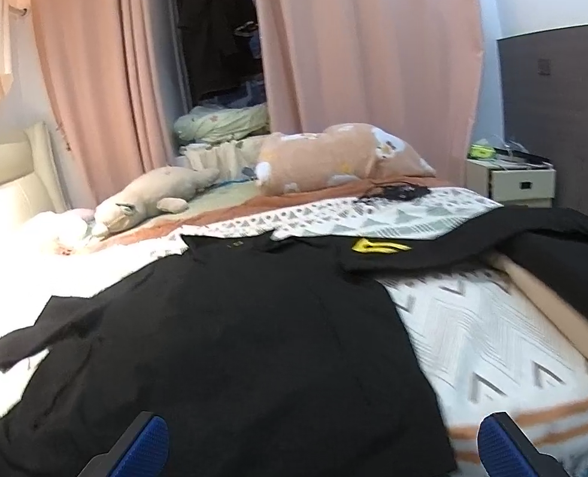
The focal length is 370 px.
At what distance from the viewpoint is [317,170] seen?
1.326 metres

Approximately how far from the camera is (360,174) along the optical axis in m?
1.311

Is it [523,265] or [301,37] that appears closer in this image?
[523,265]

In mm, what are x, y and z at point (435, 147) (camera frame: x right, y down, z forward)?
(735, -507, 1891)

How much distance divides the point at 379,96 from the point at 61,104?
1.698 m

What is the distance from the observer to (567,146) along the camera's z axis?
4.815ft

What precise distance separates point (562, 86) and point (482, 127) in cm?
62.6

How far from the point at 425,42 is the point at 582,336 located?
1887mm

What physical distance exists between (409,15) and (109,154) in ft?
5.718

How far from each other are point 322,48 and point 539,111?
1.175 meters

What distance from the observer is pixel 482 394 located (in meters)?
0.322

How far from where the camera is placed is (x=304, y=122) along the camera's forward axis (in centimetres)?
184.2

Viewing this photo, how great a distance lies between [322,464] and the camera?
287mm

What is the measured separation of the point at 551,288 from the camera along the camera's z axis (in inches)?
15.84

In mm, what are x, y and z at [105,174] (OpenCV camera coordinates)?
(-1016, -380, 1855)

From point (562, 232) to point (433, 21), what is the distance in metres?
1.751

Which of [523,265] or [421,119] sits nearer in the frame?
[523,265]

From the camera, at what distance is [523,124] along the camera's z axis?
180.2 cm

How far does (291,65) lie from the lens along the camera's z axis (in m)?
1.745

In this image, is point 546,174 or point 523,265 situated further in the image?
point 546,174

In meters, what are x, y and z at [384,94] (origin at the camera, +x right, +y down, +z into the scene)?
(0.449, -0.766, 1.831)
